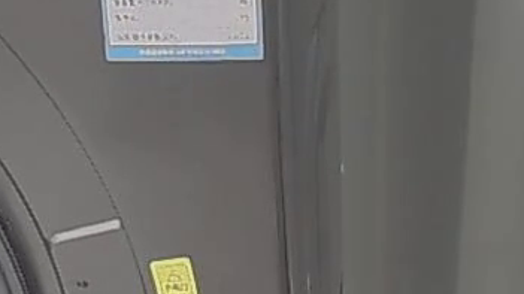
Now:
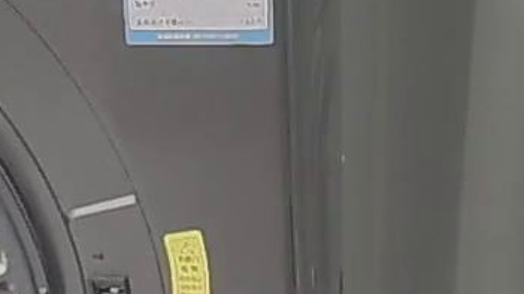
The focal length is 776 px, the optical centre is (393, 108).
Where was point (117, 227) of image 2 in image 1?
[101, 253]
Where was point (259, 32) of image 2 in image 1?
[247, 46]
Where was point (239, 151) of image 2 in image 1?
[229, 173]
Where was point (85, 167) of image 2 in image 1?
[67, 190]
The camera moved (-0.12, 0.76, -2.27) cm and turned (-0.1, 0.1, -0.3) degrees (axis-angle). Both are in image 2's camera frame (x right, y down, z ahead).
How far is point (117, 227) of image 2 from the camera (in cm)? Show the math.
Same point in image 1: (101, 253)
Lens distortion: too large to triangulate
Depth by eye ~ 37.9 cm
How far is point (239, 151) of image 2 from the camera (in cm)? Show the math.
Same point in image 1: (229, 173)
Lens distortion: small
With the camera's turn undone = (229, 173) rotated by (0.1, -0.1, 0.3) degrees = (227, 171)
Shift in y = 171 - 151 = 20 px
Pixels from centre = 171 - 108 = 63 px
Depth = (focal length * move down - pixels from centre * move ahead) / shift = (776 * 0.76 - 63 * (-2.27)) / 20 = (589.76 - (-143.01)) / 20 = 732.77 / 20 = 36.6 cm
